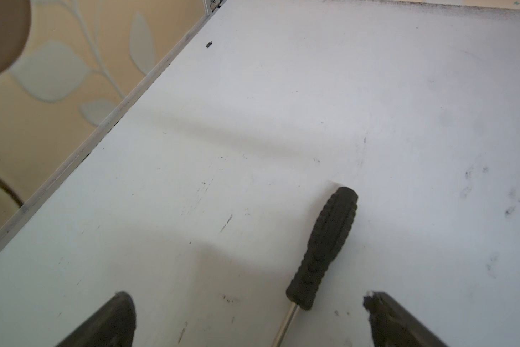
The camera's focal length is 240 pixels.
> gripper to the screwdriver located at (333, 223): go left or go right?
Right.
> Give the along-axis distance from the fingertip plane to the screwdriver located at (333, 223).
5.3 cm.
